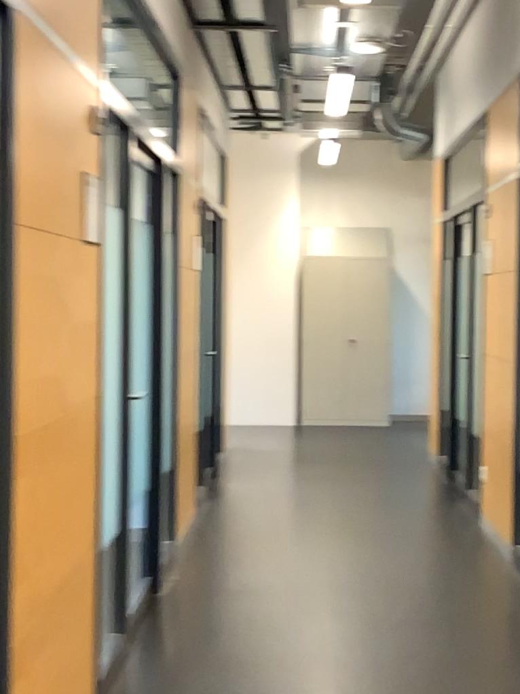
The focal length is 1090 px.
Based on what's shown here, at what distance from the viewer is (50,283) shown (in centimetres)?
310

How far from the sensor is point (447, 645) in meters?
4.44

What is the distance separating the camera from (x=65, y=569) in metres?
3.23

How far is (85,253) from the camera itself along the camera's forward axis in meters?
3.41

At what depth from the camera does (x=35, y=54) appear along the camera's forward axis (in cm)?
287

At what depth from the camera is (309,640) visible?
449 centimetres

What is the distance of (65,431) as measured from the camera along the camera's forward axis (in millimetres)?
3242

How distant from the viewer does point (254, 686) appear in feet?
13.1

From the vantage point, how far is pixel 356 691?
12.9 feet
